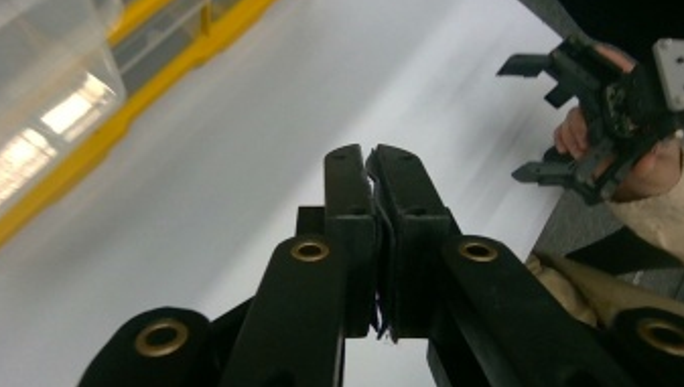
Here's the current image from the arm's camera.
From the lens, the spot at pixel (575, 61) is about 37.6 centimeters away.
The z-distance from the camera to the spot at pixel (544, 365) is 5.2 centimeters.
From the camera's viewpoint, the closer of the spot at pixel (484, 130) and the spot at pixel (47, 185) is the spot at pixel (47, 185).
